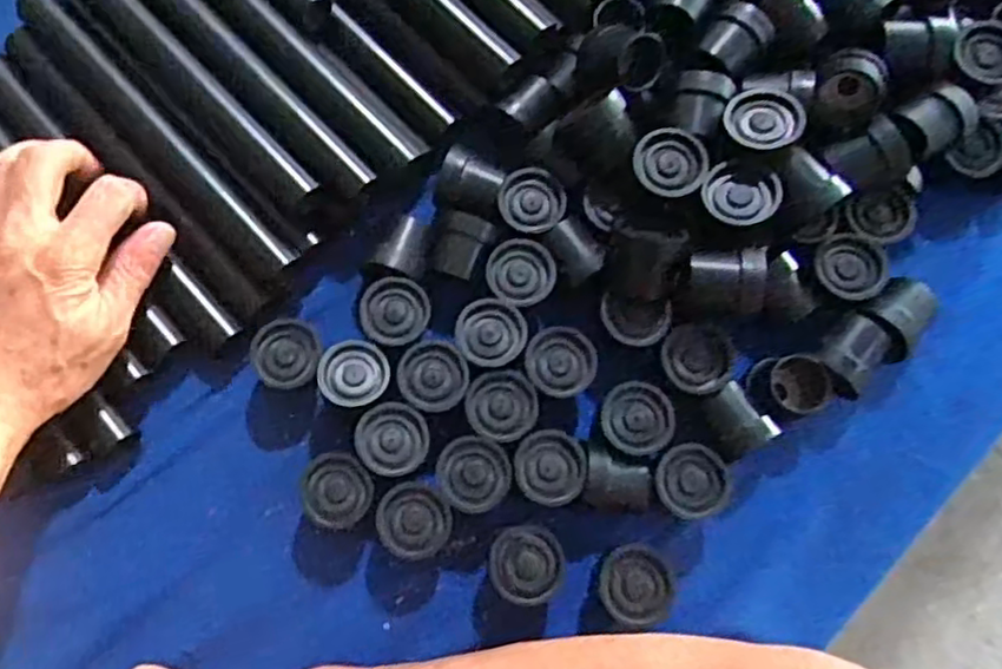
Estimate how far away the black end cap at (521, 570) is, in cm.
38.5
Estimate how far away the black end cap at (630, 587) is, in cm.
37.8
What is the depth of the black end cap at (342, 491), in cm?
40.0
